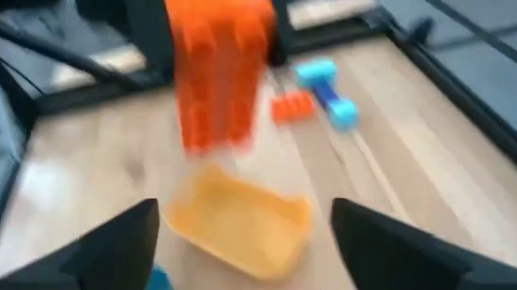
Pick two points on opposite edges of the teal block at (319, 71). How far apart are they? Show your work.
Actual span ≈ 6.6 cm
Edge pixels: (296, 75), (336, 69)
Span in pixels = √((336 − 296)² + (75 − 69)²) = 40 px
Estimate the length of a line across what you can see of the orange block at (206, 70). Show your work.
Actual span ≈ 2.9 cm
Edge pixels: (174, 74), (264, 63)
Span in pixels = √((264 − 174)² + (74 − 63)²) = 91 px
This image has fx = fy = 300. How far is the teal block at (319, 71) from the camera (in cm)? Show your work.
Depth = focal length × actual span ÷ span in pixels = 300 × 6.6 ÷ 40 = 49.5 cm
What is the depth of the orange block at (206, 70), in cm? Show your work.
Depth = focal length × actual span ÷ span in pixels = 300 × 2.9 ÷ 91 = 9.6 cm
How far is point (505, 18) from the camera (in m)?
1.840
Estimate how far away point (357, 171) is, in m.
0.406
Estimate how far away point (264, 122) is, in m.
0.494
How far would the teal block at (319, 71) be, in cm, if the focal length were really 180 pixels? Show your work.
Depth = focal length × actual span ÷ span in pixels = 180 × 6.6 ÷ 40 = 29.7 cm
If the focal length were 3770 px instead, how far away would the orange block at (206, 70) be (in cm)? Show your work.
Depth = focal length × actual span ÷ span in pixels = 3770 × 2.9 ÷ 91 = 120.1 cm
